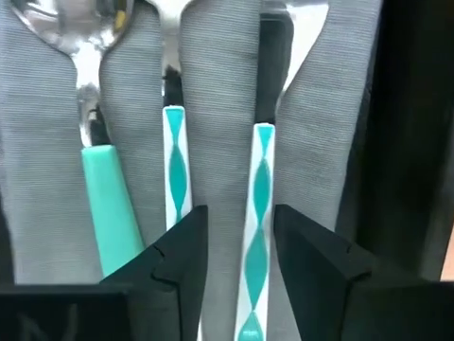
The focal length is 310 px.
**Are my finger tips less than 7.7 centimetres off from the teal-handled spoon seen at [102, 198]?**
Yes

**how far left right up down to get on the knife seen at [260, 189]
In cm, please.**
Right: 0.4 centimetres, up: 1.3 centimetres

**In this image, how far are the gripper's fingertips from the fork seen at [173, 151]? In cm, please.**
3.6 centimetres

